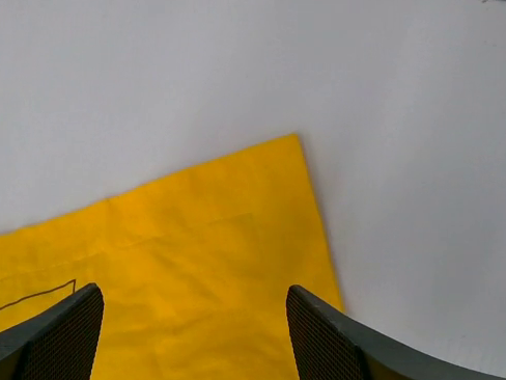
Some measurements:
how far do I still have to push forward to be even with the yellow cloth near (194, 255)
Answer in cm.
10.2 cm.
